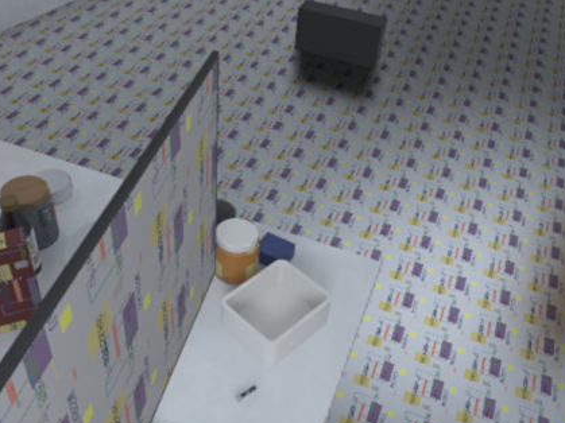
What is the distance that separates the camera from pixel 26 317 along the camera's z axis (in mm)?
1035

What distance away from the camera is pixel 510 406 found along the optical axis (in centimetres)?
209.6

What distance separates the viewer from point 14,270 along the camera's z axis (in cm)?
96.1

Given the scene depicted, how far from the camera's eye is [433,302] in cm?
240.2

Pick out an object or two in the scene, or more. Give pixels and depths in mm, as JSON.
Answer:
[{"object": "bin", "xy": [274, 311], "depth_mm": 1114}, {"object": "box", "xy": [0, 279], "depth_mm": 962}]

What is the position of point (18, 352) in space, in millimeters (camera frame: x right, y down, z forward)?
(-171, 91, 409)

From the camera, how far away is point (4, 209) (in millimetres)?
1029

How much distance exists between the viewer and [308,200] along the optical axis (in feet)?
9.13

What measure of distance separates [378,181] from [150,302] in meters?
2.34

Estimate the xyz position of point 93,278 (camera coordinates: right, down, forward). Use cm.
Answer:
(-15.0, 5.3, 50.4)

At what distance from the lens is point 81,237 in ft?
3.91

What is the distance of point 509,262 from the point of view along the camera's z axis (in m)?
2.60

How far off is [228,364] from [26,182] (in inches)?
19.30
